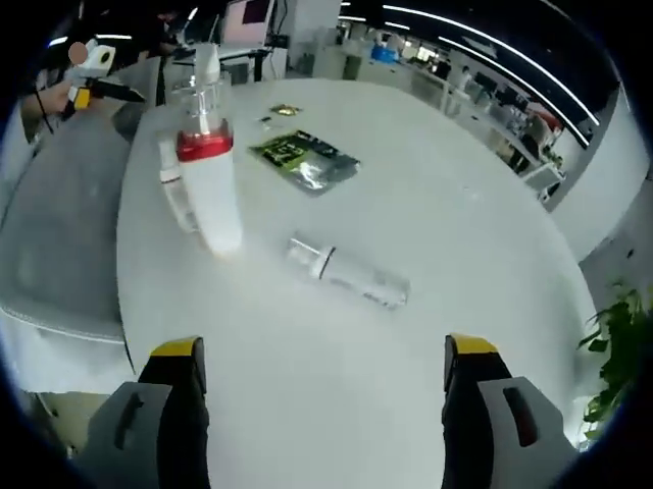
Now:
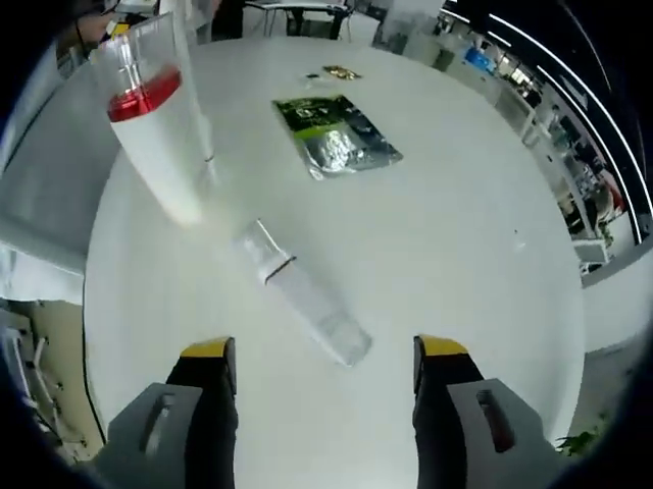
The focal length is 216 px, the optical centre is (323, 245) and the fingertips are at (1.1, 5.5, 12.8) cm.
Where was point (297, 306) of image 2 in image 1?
[352, 277]
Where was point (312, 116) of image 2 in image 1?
[285, 152]
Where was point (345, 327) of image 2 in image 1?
[390, 275]
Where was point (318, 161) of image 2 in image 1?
[308, 183]
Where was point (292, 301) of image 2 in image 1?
[346, 276]
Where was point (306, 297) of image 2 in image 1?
[355, 270]
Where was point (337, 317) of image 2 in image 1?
[381, 273]
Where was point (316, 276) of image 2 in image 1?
[353, 257]
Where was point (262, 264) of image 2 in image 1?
[313, 262]
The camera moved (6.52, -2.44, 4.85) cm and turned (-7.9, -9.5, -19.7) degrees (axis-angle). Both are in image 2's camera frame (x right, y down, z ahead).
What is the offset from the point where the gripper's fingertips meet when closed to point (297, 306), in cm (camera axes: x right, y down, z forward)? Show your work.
Match in image 1: (352, 277)
Lens distortion: small
With the camera's turn undone = (352, 277) rotated by (7.9, 9.5, 19.7) degrees = (380, 262)
Disparity in x = 380 - 297 = 83 px
Pixels from centre = 380 - 323 = 57 px
Depth = (focal length * move right - pixels from centre * move ahead) / disparity = (216 * 6.52 - 57 * 4.85) / 83 = (1408.32 - 276.45) / 83 = 1131.87 / 83 = 13.6 cm
Right of the camera ~ -1.7 cm
Down from the camera ~ 4.0 cm
Offset = (right, down, depth) - fingertips = (-1.7, 4.0, 13.6) - (1.1, 5.5, 12.8) = (-2.8, -1.5, 0.8) cm
Between the fingers? maybe
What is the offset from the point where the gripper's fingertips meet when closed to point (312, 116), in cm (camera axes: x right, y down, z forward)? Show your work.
Match in image 1: (285, 152)
Lens distortion: large, but it mostly cancels out here
With the camera's turn undone = (285, 152) rotated by (7.9, 9.5, 19.7) degrees = (360, 113)
Disparity in x = 360 - 312 = 48 px
Pixels from centre = 360 - 323 = 37 px
Depth = (focal length * move right - pixels from centre * move ahead) / disparity = (216 * 6.52 - 37 * 4.85) / 48 = (1408.32 - 179.45) / 48 = 1228.87 / 48 = 25.6 cm
Right of the camera ~ -1.5 cm
Down from the camera ~ -17.4 cm
Offset = (right, down, depth) - fingertips = (-1.5, -17.4, 25.6) - (1.1, 5.5, 12.8) = (-2.6, -22.9, 12.8) cm
Between the fingers? no
